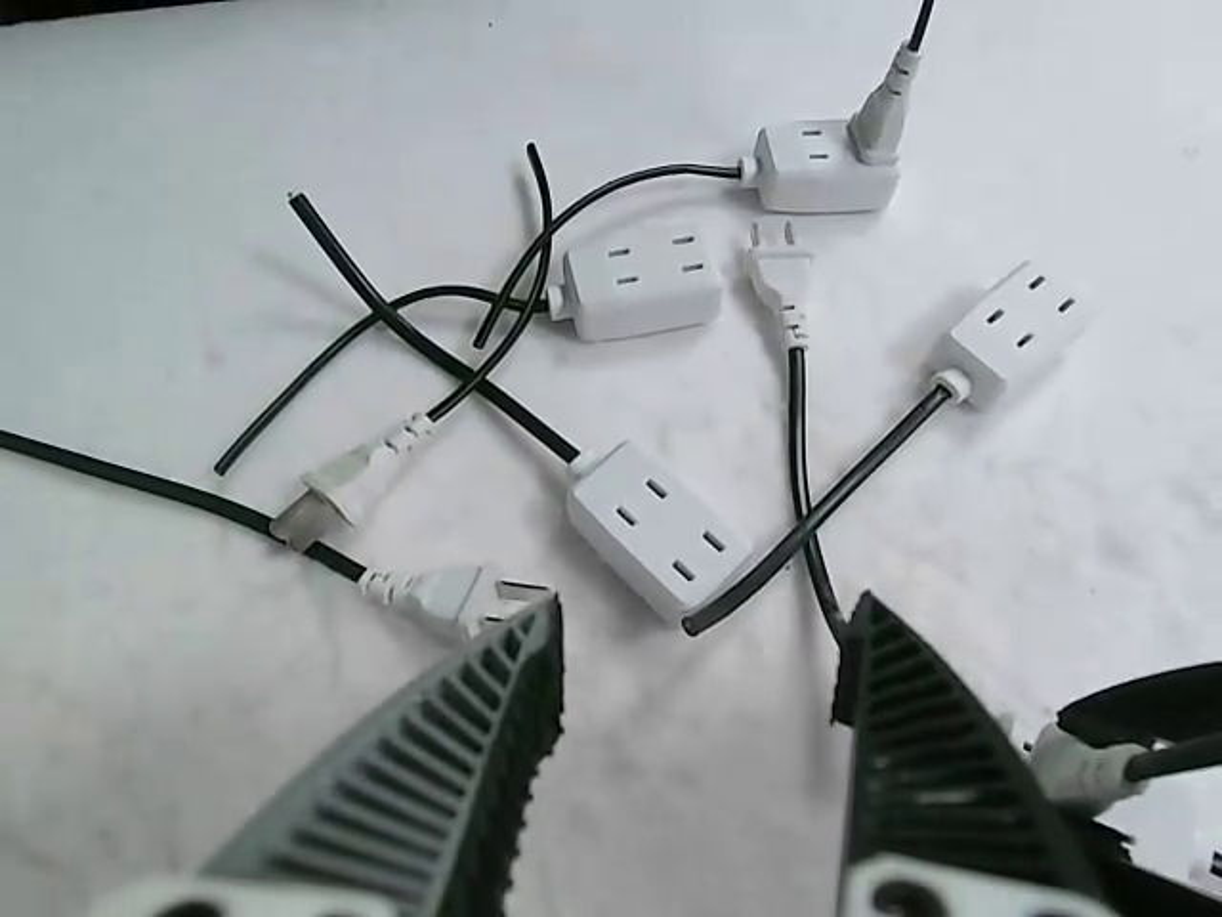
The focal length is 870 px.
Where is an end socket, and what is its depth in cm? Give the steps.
Pixel: (1012, 331)
Edges: (979, 302), (1045, 368)
Size in the image = sqrt((1045 - 979)^2 + (368 - 302)^2) = 93 px
Real size: about 2.5 cm
Distance from the camera = focal length * real size / size in the image = 870 * 2.5 / 93 = 23.4 cm
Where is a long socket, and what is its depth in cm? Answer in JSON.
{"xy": [638, 281], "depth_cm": 24.6}
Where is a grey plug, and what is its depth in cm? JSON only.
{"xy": [883, 107], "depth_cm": 25.9}
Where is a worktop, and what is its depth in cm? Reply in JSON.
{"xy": [151, 230], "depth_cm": 26.7}
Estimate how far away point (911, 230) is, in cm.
26.3
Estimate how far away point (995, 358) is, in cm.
23.9
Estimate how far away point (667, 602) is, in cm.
21.2
